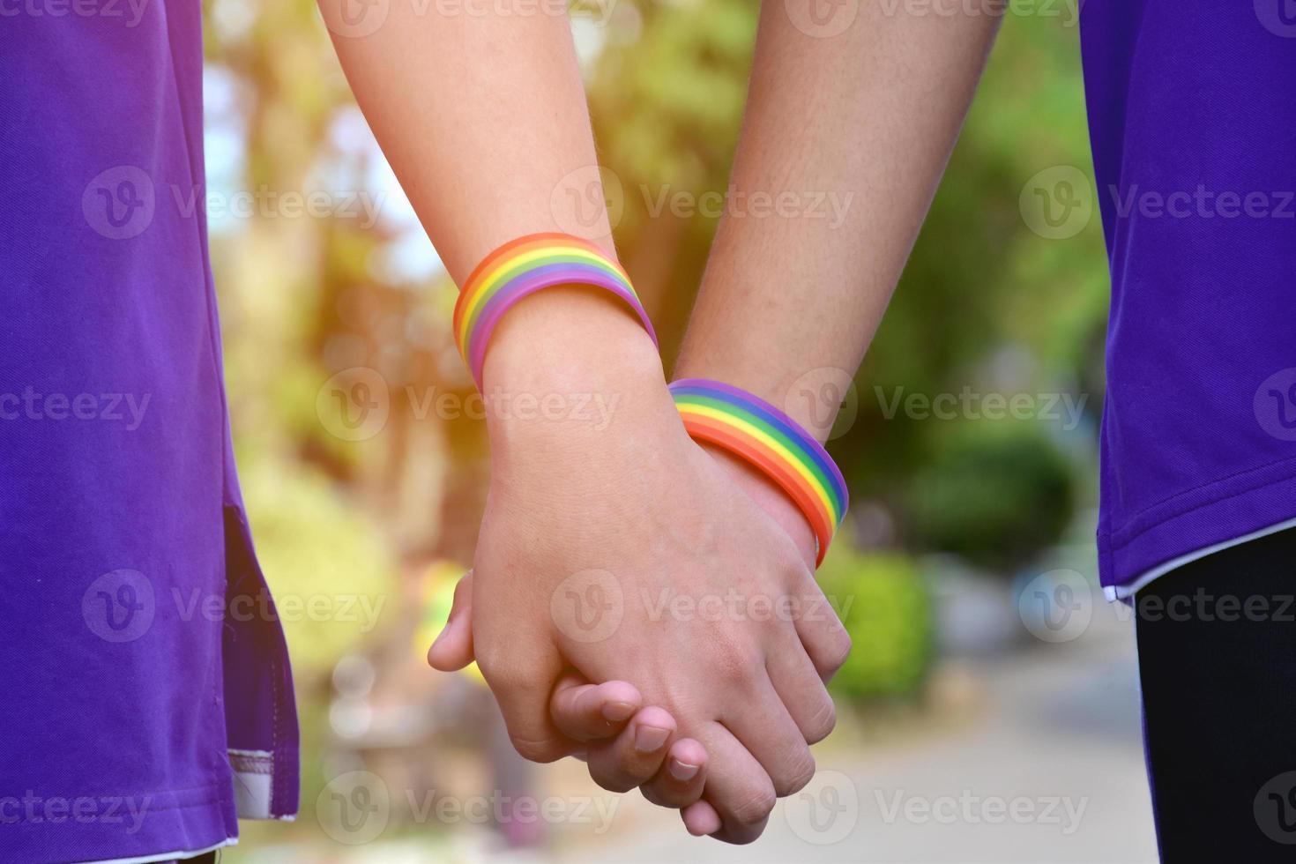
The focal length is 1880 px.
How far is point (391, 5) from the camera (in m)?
0.662
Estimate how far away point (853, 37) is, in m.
0.709
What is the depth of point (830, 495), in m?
0.694
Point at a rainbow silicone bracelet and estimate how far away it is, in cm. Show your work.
Location: (532, 278)
Edges: (457, 311), (612, 259)
Size in the image = √((612 - 457)² + (311 - 259)²) = 163 px
Real size ≈ 5.7 cm
Distance = focal length · real size / size in the image = 1880 · 5.7 / 163 = 65.7 cm
